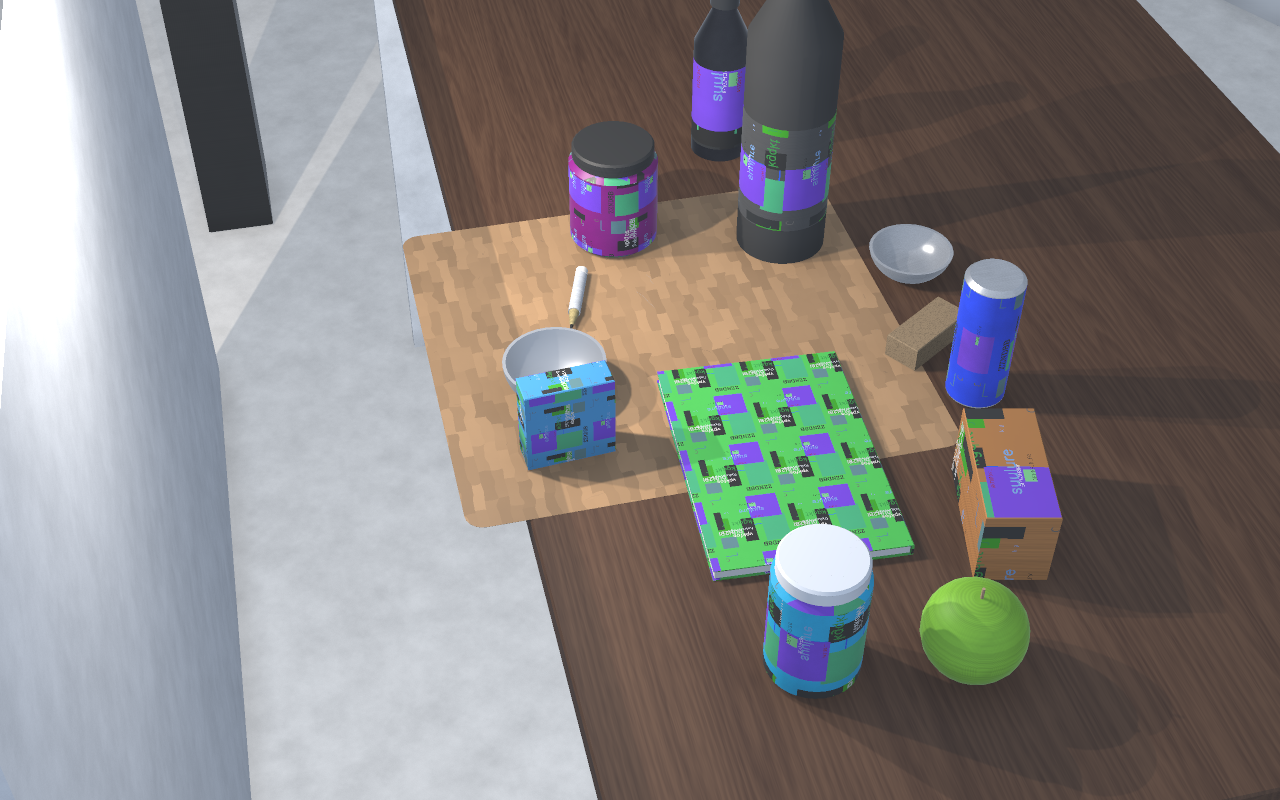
Query: Let me know the depth of the spot at pixel (x=200, y=257). Tell me briefly.
Result: The camera is 9.5 ft from the spot at pixel (x=200, y=257).
Query: Is it the case that the box near (x=566, y=414) lies farther from the camera than the bowl near (x=910, y=253)? Write 1 for yes and 0 for no.
Result: 0
Query: I'd like the distance from the camera to the jar near (x=613, y=189). Tell me briefly.
Result: The jar near (x=613, y=189) sits about 5.1 ft away.
